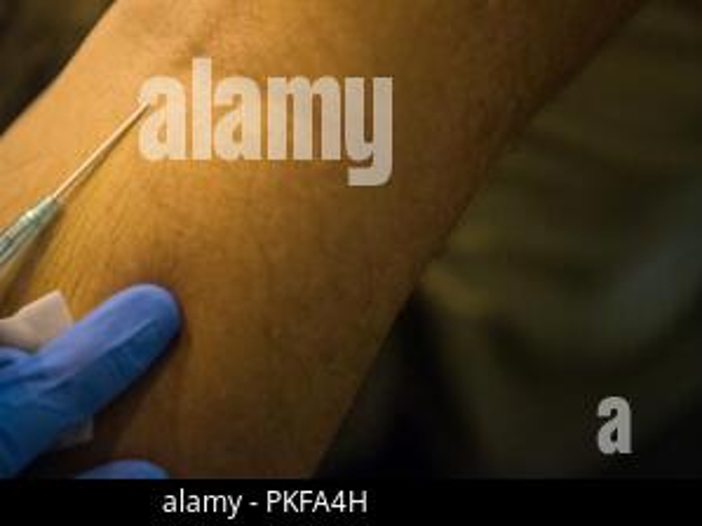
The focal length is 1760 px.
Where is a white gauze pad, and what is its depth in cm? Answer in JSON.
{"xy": [36, 336], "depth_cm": 37.4}
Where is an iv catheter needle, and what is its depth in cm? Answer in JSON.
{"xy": [41, 212], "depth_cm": 36.7}
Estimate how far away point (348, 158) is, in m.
0.37
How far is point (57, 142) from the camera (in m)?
0.38
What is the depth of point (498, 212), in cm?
45.2
